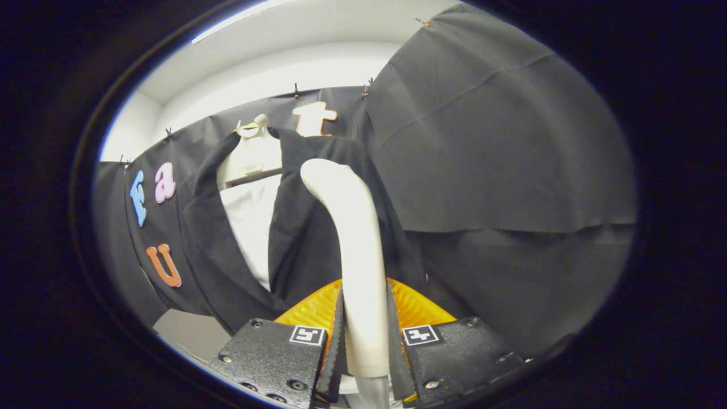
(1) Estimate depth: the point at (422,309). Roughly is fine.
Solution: Approximately 9 cm.
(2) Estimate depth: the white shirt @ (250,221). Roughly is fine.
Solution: Approximately 24 cm.
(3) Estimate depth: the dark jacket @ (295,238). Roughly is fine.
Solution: Approximately 24 cm.
